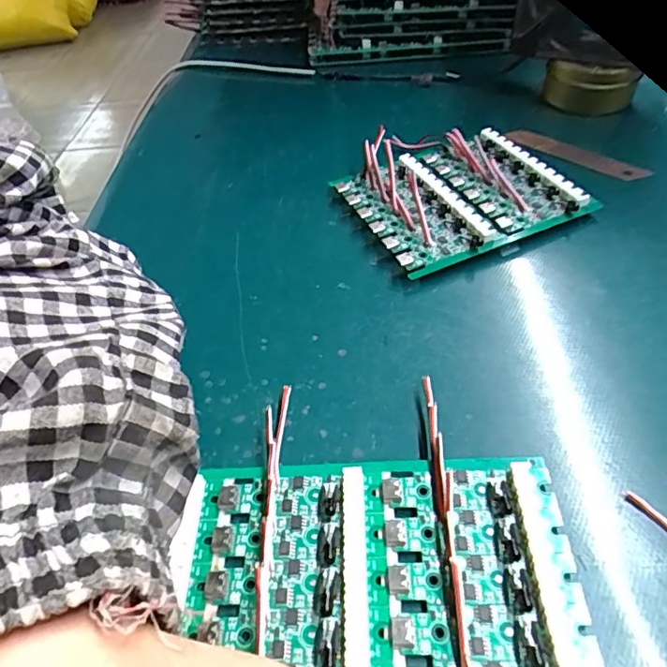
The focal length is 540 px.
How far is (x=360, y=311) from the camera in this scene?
10.85 inches

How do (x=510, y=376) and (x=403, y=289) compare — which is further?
(x=403, y=289)

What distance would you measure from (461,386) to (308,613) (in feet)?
0.372

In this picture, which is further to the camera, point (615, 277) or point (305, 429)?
point (615, 277)

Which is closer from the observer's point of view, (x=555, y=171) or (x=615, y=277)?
(x=615, y=277)

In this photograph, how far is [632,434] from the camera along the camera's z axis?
216mm

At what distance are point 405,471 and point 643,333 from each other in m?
0.133

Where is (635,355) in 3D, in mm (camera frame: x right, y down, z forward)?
(135, 10, 239)

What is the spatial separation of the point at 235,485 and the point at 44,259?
12.3cm

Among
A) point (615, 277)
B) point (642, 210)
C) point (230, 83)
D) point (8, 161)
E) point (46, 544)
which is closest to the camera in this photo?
point (46, 544)

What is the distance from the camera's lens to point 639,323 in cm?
25.2

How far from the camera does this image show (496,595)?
17.8 cm

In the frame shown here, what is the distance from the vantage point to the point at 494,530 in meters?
0.191

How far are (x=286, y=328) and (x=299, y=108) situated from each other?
27.0cm

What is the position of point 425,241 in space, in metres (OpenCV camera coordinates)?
(0.050, -0.050, 0.292)

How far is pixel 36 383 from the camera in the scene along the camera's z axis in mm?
153

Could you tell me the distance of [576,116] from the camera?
377mm

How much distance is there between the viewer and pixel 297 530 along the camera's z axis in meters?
0.198

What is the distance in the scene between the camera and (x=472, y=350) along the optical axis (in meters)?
0.253

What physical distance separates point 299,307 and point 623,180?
21.6cm

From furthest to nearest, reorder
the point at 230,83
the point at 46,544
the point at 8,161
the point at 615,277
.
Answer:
the point at 230,83 → the point at 615,277 → the point at 8,161 → the point at 46,544

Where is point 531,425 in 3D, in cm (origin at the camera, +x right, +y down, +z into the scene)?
(8.2, 3.8, 22.3)

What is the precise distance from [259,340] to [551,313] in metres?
0.143
